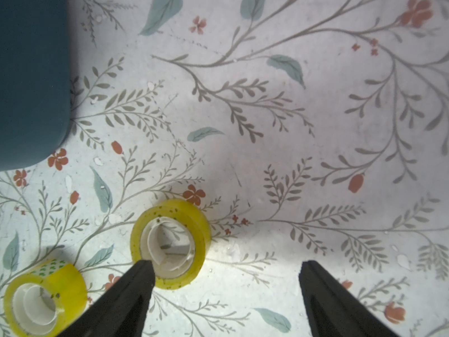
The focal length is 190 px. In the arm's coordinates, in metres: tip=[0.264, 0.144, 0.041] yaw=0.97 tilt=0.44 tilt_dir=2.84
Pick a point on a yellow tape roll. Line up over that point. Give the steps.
Yellow tape roll: at (38, 316)
Going straight down, the gripper lands at: (233, 243)
Error right in the image ≈ -0.143 m
Error up in the image ≈ -0.057 m
Image right, in the arm's axes = (cos(yaw), sin(yaw)) = (cos(0.97), sin(0.97)) = (0.565, 0.825)
Image up, in the arm's axes = (-sin(yaw), cos(yaw)) = (-0.825, 0.565)
Move = error right × image right + error up × image up = -0.143 × (0.565, 0.825) + (-0.057) × (-0.825, 0.565) = (-0.034, -0.150) m
Target = tip + move = (0.264, 0.144) + (-0.034, -0.150) = (0.230, -0.006) m
Length of the move = √((-0.034)² + (-0.150)²) = 0.154 m
Lined up to begin with (within 0.02 m)? 0.154 ≥ 0.02, so no
